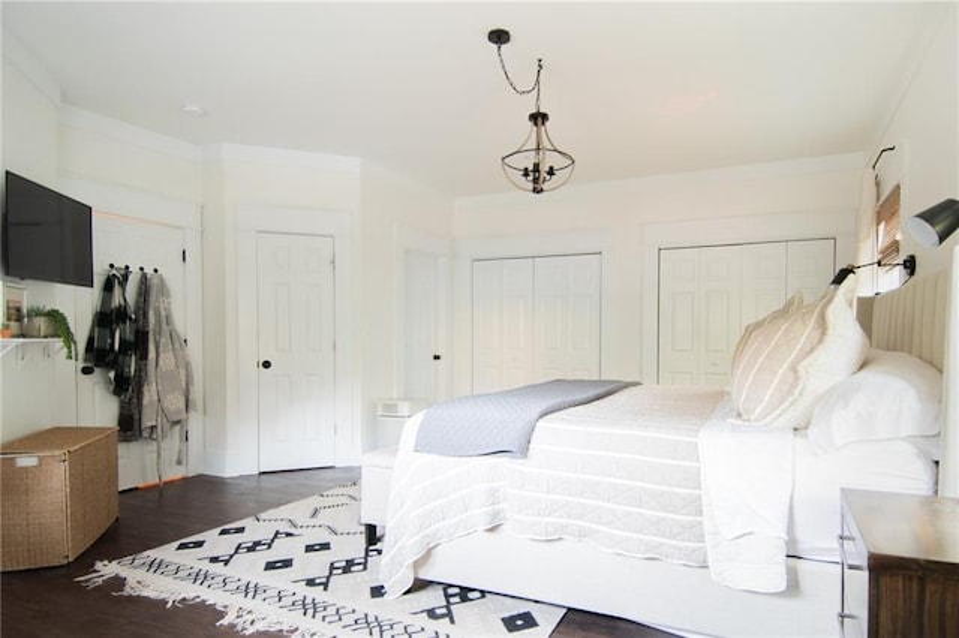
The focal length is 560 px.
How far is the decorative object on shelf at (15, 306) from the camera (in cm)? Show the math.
Edge pixels: (15, 282), (11, 337)
Actual size: about 27.8 cm
Size in the image = sqrt((15 - 11)^2 + (337 - 282)^2) = 55 px
Depth = focal length * actual size / size in the image = 560 * 27.8 / 55 = 283.1 cm
